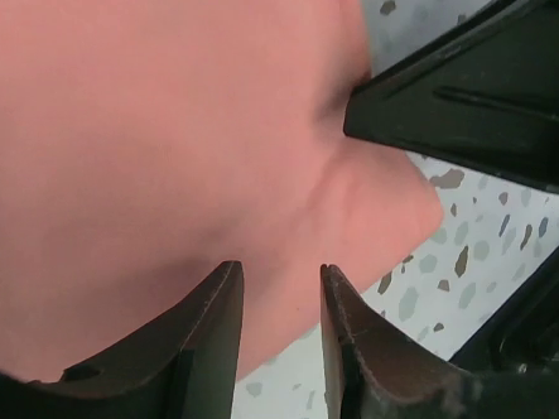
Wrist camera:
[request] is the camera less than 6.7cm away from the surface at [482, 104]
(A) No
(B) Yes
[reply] A
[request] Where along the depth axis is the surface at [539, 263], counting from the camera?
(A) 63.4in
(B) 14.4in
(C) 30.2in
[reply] B
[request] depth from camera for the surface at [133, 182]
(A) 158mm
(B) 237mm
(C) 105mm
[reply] A
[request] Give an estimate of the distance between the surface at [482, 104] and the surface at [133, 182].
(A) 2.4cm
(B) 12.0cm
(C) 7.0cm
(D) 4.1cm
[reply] B
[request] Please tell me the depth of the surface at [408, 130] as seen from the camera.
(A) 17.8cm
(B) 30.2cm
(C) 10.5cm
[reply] A
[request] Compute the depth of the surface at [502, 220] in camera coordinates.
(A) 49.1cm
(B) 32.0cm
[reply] B
